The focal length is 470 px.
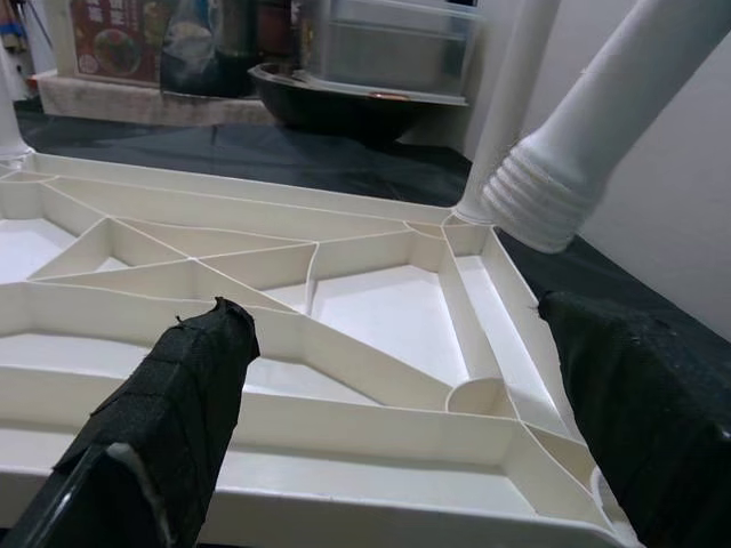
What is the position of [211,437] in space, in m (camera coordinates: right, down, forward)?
(-0.027, 0.028, 0.079)

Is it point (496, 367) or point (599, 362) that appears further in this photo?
point (496, 367)

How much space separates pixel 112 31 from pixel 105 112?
157 millimetres

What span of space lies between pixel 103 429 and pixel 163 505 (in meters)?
0.01

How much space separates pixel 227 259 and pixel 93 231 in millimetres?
104

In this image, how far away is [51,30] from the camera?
2.966 feet

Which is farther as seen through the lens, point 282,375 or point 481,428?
point 282,375

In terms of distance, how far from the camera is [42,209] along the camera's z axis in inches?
15.11

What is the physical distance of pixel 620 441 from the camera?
0.08 m

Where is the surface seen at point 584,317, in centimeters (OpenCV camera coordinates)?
(4.1, 0.8, 8.9)

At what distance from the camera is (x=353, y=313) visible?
31.9cm

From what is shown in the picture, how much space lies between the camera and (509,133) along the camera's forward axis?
41.5 centimetres

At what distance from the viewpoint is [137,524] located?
0.06 m

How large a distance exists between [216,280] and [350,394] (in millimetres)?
113

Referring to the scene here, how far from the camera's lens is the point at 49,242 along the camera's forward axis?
347mm

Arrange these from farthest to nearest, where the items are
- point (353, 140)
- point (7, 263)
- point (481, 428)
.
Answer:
point (353, 140) > point (7, 263) > point (481, 428)

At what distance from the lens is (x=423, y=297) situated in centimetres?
35.5

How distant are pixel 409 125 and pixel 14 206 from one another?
572 mm

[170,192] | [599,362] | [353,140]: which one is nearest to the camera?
[599,362]

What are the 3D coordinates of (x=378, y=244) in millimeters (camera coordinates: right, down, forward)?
(8, -23, 372)

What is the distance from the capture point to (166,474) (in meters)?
0.06

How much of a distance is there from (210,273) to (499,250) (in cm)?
23.7
